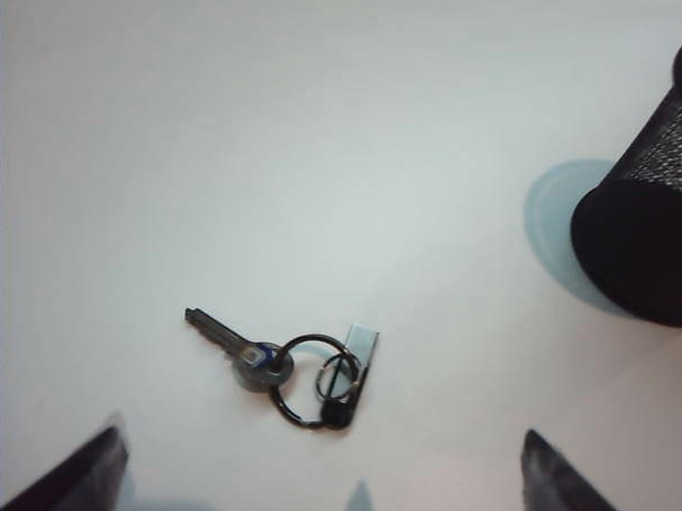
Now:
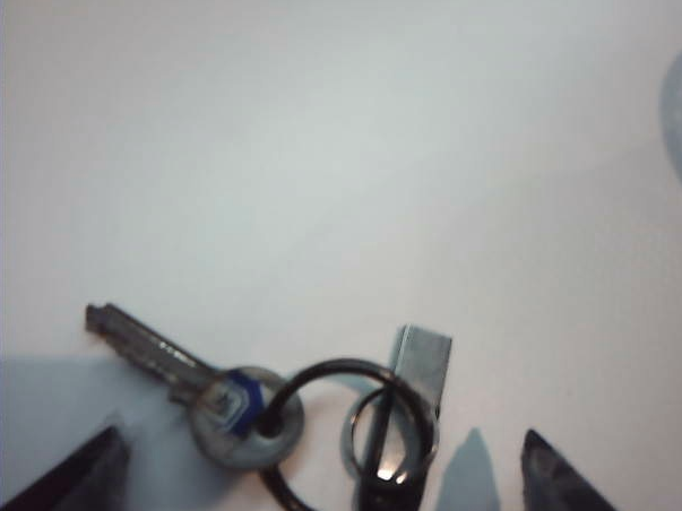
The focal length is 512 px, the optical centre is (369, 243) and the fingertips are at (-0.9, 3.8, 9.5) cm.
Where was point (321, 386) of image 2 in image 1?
[304, 355]
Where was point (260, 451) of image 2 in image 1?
[270, 378]
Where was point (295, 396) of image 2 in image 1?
[289, 354]
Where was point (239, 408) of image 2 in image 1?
[260, 359]
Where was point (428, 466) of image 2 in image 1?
[357, 393]
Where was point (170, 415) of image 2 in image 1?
[224, 364]
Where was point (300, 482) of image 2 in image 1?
[290, 402]
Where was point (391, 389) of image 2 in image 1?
[341, 354]
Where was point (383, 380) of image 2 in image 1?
[336, 346]
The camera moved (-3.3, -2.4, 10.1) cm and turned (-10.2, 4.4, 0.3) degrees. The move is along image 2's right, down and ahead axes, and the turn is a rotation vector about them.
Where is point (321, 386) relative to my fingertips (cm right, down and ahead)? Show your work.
Match in image 1: (304, 355)
Lens distortion: small
Corrected for the turn = (304, 355) rotated by (10.2, -4.4, -0.3) degrees = (266, 263)
Shift in y = 263 − 386 = -123 px
Pixels from centre = 263 − 243 = 20 px
Depth = (focal length × move down − pixels from centre × move ahead) / shift = (512 × (-2.4) − 20 × 10.1) / (-123) = (-1228.8 − 202) / (-123) = -1430.8 / (-123) = 11.6 cm
Right of the camera = (x − centre x) × depth / focal length = (321 − 369) × 11.6 / 512 = -1.1 cm
Down from the camera = (y − centre y) × depth / focal length = (386 − 243) × 11.6 / 512 = 3.2 cm
Offset = (right, down, depth) − fingertips = (-1.1, 3.2, 11.6) − (-0.9, 3.8, 9.5) = (-0.2, -0.6, 2.1) cm
Would closing now pinch that exact spot? no
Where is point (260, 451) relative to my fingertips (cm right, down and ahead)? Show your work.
Match in image 1: (270, 378)
Lens distortion: small
Corrected for the turn = (270, 378) rotated by (10.2, -4.4, -0.3) degrees = (233, 286)
Shift in y = 286 − 451 = -165 px
Pixels from centre = 286 − 243 = 43 px
Depth = (focal length × move down − pixels from centre × move ahead) / shift = (512 × (-2.4) − 43 × 10.1) / (-165) = (-1228.8 − 434.3) / (-165) = -1663.1 / (-165) = 10.1 cm
Right of the camera = (x − centre x) × depth / focal length = (260 − 369) × 10.1 / 512 = -2.2 cm
Down from the camera = (y − centre y) × depth / focal length = (451 − 243) × 10.1 / 512 = 4.1 cm
Offset = (right, down, depth) − fingertips = (-2.2, 4.1, 10.1) − (-0.9, 3.8, 9.5) = (-1.3, 0.3, 0.6) cm
Would closing now pinch that exact spot? yes
